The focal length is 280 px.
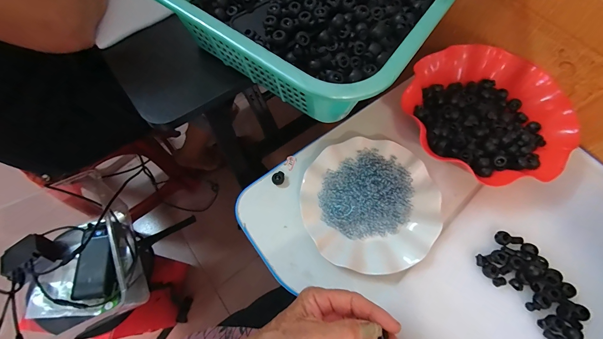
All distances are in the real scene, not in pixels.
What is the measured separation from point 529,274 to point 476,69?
1.003 ft

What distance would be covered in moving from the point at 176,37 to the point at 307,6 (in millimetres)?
189

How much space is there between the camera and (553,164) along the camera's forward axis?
366 mm

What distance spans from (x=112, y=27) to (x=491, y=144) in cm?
53.4

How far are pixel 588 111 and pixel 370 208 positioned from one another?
1.145ft

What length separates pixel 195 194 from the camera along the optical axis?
3.482ft

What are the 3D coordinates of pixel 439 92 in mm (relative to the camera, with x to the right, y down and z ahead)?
(215, -120, 441)

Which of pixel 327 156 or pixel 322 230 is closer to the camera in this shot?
pixel 322 230

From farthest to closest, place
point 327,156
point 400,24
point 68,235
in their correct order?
point 68,235 > point 327,156 > point 400,24

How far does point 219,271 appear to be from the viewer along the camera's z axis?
3.241 feet

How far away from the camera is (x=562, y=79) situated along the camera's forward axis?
1.361ft

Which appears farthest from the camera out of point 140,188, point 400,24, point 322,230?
point 140,188

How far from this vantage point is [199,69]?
39.5cm

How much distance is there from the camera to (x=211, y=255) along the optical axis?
1011 mm

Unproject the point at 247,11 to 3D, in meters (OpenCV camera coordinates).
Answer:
(-0.067, -0.195, 0.351)

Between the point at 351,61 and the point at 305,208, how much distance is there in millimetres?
189

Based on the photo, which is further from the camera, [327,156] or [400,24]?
[327,156]

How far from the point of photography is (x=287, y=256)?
375mm

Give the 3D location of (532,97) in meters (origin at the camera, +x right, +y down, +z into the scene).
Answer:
(0.349, -0.109, 0.431)

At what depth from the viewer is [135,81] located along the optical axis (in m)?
0.358

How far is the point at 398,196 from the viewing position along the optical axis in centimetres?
38.7

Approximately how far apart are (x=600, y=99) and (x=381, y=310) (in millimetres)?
426

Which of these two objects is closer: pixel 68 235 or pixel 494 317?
pixel 494 317
